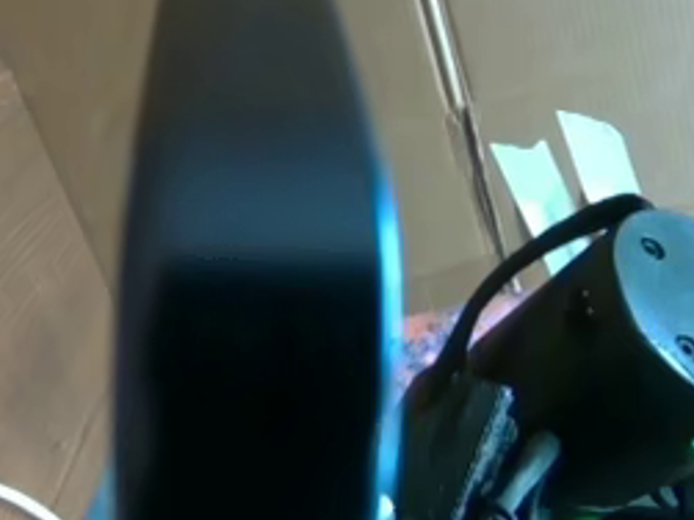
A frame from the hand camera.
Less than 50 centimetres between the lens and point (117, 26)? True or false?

False

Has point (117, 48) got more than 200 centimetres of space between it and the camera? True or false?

False

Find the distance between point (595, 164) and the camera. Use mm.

968 millimetres

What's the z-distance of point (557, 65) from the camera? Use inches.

36.6 inches

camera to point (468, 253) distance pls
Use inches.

39.8 inches

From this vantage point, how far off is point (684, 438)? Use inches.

8.4 inches

